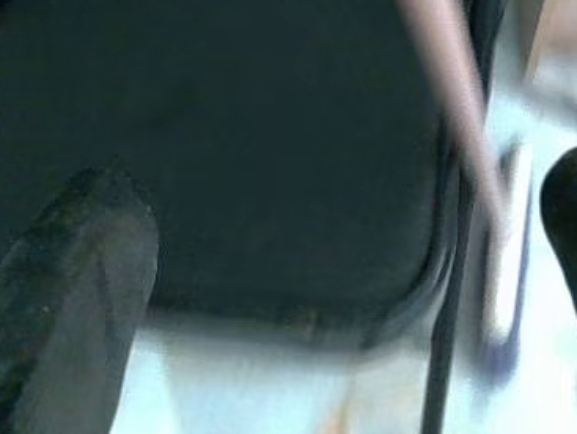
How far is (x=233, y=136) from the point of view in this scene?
41.7cm

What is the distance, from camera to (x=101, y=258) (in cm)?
7.9

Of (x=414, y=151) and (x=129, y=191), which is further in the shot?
(x=414, y=151)

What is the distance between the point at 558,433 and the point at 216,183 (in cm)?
50.3

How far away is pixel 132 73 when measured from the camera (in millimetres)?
461

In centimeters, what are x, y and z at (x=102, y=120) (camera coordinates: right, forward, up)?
(-12.5, 44.0, 6.6)

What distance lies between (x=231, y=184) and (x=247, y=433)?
16.51 inches

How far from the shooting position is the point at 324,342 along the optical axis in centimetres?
34.1

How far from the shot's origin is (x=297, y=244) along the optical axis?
370mm

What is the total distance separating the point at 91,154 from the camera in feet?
1.39

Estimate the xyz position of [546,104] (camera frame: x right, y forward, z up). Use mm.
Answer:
(367, 890, 160)

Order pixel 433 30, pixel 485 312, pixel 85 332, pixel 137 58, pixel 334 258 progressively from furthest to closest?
pixel 485 312 → pixel 137 58 → pixel 334 258 → pixel 433 30 → pixel 85 332

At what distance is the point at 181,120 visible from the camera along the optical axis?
0.43 metres

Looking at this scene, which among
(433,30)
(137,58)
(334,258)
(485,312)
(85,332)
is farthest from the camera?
(485,312)

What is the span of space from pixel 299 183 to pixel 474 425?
436 millimetres

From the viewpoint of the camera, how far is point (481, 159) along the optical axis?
0.39 meters

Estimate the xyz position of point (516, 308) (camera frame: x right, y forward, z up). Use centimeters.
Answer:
(25.8, 72.2, -10.3)

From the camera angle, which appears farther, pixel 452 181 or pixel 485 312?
pixel 485 312

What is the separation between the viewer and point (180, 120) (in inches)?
16.95

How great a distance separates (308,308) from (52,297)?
0.28 metres

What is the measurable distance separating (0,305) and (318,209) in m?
0.32

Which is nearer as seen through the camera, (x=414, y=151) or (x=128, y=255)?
(x=128, y=255)

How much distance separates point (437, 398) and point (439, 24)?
436mm
